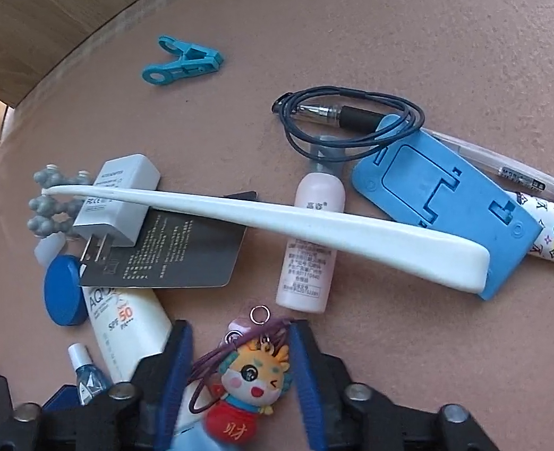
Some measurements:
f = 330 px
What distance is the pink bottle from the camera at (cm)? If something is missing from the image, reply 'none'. 11.1
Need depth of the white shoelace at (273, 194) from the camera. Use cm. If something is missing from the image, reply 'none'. none
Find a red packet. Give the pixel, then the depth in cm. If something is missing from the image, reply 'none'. none
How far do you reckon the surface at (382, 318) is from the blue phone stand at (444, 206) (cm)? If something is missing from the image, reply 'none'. 5.1
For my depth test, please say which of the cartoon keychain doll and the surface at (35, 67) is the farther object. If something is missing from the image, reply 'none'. surface at (35, 67)
